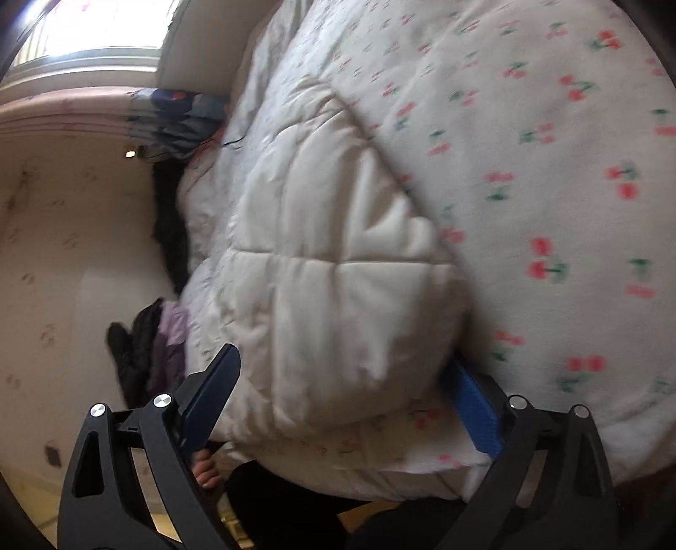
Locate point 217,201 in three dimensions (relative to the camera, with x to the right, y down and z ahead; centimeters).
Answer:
(-45.6, -28.1, 89.2)

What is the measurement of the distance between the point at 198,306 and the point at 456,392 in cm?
85.5

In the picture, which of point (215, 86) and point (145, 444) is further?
point (215, 86)

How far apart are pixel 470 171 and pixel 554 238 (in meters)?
0.055

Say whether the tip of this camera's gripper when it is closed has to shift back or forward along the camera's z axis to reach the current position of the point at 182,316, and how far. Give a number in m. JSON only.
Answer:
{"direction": "forward", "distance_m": 0.617}

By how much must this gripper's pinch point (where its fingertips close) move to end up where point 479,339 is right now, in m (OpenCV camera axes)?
(0.062, -0.008, -0.029)

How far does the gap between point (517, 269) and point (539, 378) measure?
4.5 cm

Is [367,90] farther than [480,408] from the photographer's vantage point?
Yes

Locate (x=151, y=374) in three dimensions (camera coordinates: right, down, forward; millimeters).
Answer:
(-546, 293, 581)

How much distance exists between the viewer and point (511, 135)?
0.287 feet

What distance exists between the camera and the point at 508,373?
0.279 ft

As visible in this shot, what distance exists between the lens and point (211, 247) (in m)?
0.897

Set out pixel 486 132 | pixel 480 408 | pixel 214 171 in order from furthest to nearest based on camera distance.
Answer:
pixel 214 171, pixel 486 132, pixel 480 408

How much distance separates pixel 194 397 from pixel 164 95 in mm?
1230

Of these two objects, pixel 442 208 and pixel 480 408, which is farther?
pixel 442 208

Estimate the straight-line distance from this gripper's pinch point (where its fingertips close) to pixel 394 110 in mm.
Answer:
159

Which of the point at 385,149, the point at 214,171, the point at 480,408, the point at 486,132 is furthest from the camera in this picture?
the point at 214,171

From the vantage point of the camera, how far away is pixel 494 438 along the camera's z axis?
0.060 meters

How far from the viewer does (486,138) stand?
0.329 feet

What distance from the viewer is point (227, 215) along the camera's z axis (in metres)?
0.775

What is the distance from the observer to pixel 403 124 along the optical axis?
14.7 centimetres

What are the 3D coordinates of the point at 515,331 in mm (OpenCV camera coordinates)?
(73, 23, 85)

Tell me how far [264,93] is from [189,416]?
2.559 feet

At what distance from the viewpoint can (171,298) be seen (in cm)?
106.4

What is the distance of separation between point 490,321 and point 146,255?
1.454 meters

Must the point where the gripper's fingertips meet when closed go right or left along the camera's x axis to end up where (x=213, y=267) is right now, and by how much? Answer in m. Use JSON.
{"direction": "left", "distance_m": 0.434}

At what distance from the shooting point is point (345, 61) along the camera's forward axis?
21.4 centimetres
